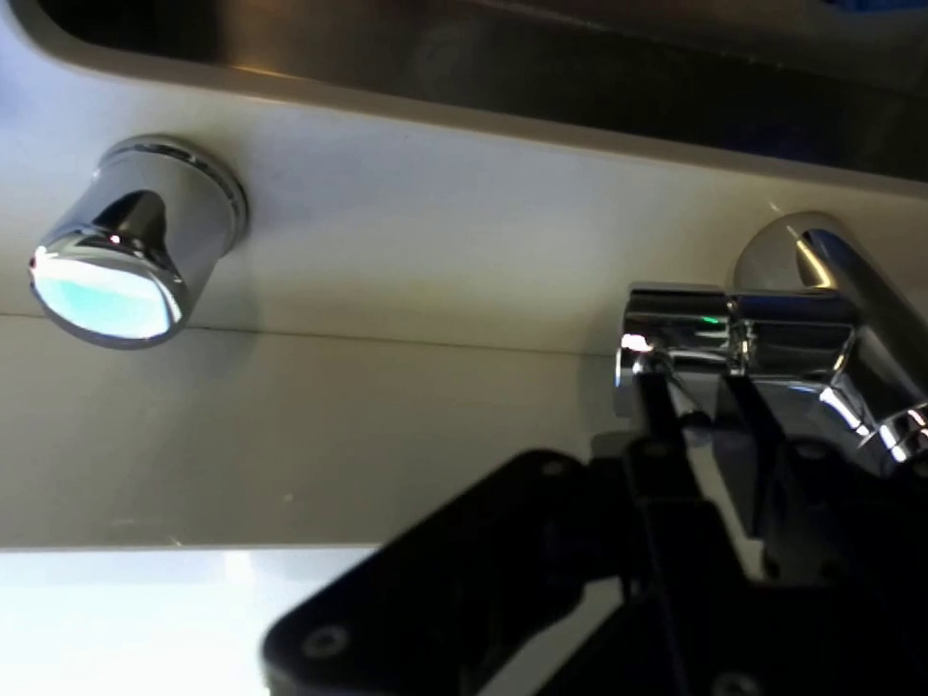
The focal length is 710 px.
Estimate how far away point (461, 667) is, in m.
0.092
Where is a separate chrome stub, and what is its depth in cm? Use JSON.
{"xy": [143, 233], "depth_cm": 19.9}
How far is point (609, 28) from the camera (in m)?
0.400
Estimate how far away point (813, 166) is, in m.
0.297
